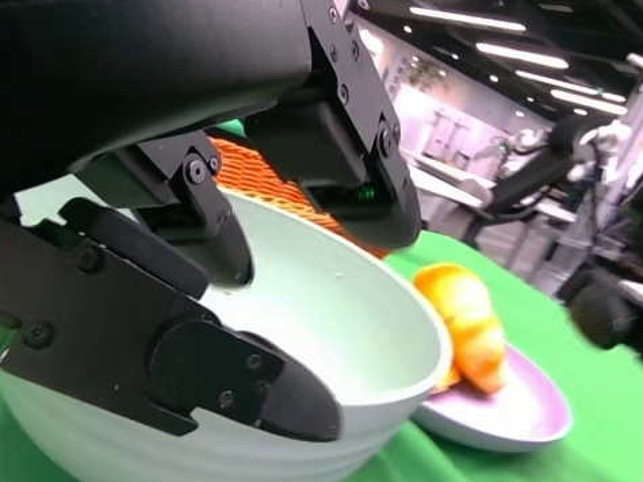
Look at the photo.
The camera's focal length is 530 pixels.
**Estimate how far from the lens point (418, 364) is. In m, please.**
0.256

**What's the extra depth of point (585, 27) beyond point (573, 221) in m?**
2.911

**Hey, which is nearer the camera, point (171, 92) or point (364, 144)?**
point (171, 92)

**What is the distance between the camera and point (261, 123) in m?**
0.146

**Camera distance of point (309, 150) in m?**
0.151

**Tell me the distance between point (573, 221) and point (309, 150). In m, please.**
2.775

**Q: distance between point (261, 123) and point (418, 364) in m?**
0.156

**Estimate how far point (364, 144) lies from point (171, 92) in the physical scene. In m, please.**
0.075

